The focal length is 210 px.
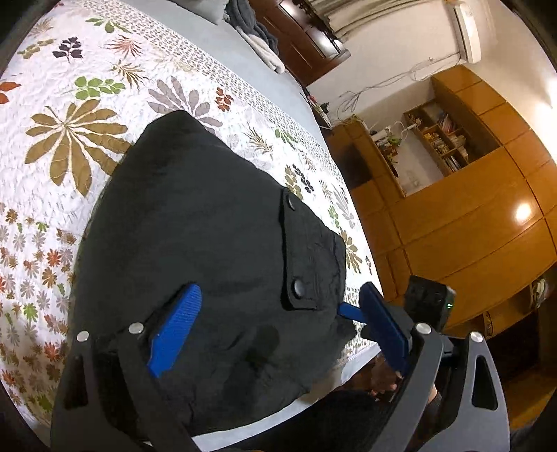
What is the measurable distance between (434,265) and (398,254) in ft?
1.07

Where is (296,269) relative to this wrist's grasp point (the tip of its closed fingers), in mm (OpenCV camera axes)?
(14, 0, 52)

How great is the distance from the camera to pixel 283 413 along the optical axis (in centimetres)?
19.4

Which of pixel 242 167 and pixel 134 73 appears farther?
pixel 134 73

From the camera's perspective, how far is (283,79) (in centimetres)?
107.0

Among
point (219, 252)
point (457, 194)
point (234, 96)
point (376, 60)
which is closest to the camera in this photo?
point (219, 252)

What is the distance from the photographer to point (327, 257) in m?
0.25

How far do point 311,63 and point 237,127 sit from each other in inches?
64.64

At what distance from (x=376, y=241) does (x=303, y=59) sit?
1.67 metres

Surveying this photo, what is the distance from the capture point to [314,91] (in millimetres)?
1805

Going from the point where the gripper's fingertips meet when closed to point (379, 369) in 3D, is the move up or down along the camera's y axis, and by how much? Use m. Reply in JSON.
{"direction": "down", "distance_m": 0.186}

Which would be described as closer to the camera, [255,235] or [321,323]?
[255,235]

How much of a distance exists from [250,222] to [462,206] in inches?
71.69

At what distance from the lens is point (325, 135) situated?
1941 millimetres

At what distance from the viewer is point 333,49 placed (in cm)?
136.4

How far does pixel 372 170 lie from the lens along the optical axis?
1851 millimetres

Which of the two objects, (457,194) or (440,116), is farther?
(440,116)

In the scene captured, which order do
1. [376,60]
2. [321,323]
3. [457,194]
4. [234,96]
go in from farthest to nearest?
[376,60] → [457,194] → [234,96] → [321,323]

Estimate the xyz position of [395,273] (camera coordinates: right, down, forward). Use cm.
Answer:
(88.9, 34.7, 146.7)

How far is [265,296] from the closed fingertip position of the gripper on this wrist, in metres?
0.03

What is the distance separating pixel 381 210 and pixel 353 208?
100.7 centimetres

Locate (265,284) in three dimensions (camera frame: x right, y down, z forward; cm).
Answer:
(-1.1, 4.2, 15.7)

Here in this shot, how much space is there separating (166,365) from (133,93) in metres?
0.34

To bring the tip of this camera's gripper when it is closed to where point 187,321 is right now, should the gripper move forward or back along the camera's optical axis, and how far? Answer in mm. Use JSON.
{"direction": "back", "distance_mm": 35}

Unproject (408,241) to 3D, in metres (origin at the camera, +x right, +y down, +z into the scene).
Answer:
(1.009, 0.101, 1.475)

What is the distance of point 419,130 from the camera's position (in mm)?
1982

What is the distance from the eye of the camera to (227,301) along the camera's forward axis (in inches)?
5.19
